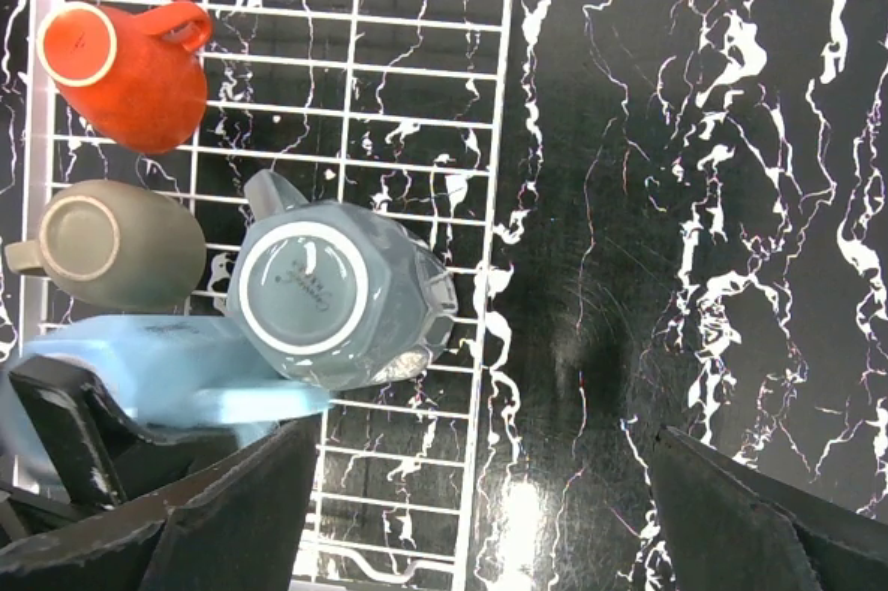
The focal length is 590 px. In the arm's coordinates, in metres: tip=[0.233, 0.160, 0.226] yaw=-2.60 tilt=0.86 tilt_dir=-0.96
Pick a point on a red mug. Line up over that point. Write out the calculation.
Red mug: at (128, 75)
Where the gripper would land: (513, 393)
Error right in the image ≈ -0.174 m
Error up in the image ≈ 0.156 m
Image right, in the arm's axes = (cos(yaw), sin(yaw)) = (cos(-2.60), sin(-2.60)) = (-0.857, -0.516)
Image up, in the arm's axes = (-sin(yaw), cos(yaw)) = (0.516, -0.857)
Move = error right × image right + error up × image up = -0.174 × (-0.857, -0.516) + 0.156 × (0.516, -0.857) = (0.230, -0.044) m
Target = tip + move = (0.233, 0.160) + (0.230, -0.044) = (0.463, 0.116) m
Length of the move = √(0.230² + (-0.044)²) = 0.234 m
Already lined up (within 0.02 m)? 0.234 ≥ 0.02, so no
